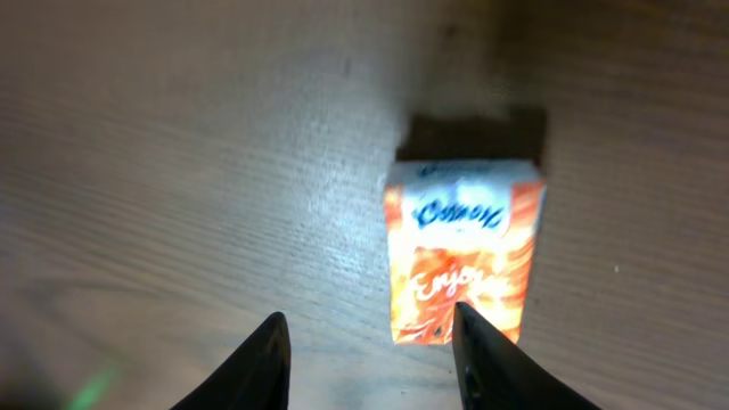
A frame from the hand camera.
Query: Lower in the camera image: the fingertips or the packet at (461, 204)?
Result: the fingertips
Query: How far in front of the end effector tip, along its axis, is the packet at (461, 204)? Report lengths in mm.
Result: 43
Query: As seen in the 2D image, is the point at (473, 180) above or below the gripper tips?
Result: above
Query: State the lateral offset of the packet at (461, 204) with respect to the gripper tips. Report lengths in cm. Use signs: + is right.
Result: 3.4
